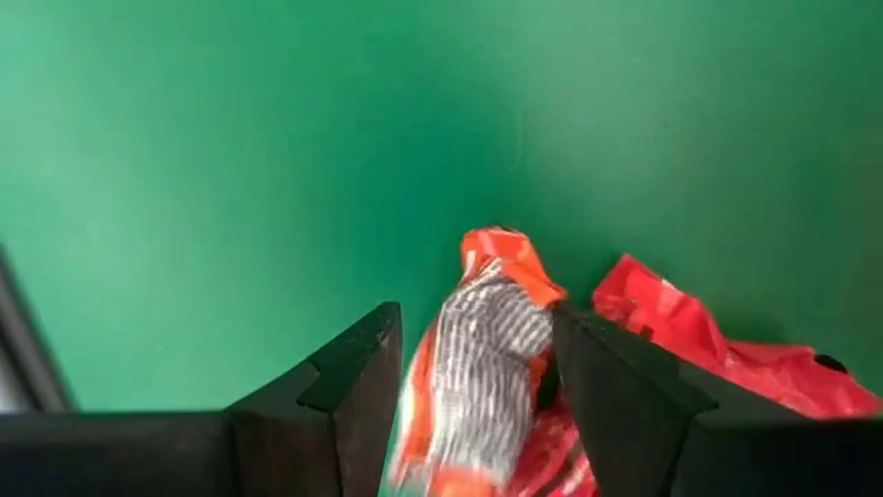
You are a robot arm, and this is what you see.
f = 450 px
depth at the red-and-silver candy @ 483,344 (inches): 4.4
